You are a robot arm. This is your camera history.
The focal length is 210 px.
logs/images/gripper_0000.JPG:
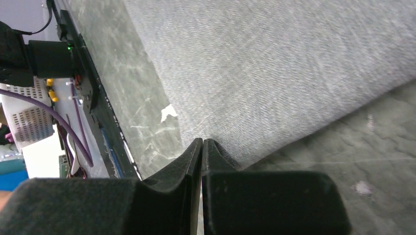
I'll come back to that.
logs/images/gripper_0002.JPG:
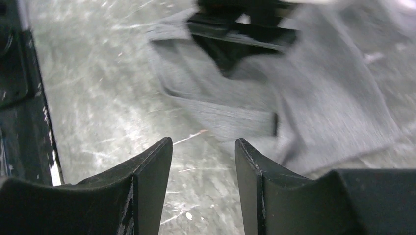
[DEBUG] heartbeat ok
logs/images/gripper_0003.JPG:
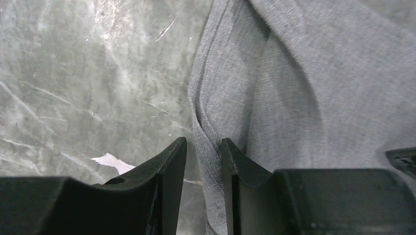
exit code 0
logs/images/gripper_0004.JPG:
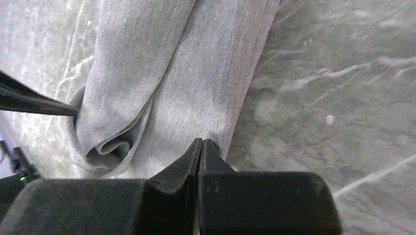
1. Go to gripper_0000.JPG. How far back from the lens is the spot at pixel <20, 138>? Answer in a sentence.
In camera coordinates, the spot at pixel <20, 138> has a depth of 0.678 metres.
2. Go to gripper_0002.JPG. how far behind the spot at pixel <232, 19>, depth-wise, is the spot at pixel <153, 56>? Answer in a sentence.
Taking the spot at pixel <232, 19> as the reference, the spot at pixel <153, 56> is farther away by 0.123 metres.
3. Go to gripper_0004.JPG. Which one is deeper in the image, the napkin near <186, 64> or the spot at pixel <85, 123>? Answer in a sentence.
Seen from the camera, of the spot at pixel <85, 123> and the napkin near <186, 64> the further one is the spot at pixel <85, 123>.
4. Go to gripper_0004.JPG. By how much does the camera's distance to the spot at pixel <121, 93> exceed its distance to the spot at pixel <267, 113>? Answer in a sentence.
Behind the spot at pixel <267, 113>, at a greater camera distance, sits the spot at pixel <121, 93>, by 0.052 metres.
